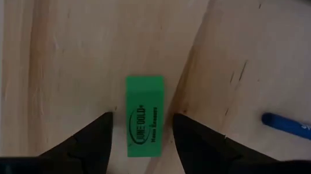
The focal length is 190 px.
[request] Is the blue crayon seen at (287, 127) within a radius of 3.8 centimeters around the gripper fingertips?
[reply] no
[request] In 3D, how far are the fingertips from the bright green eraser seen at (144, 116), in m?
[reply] 0.011 meters
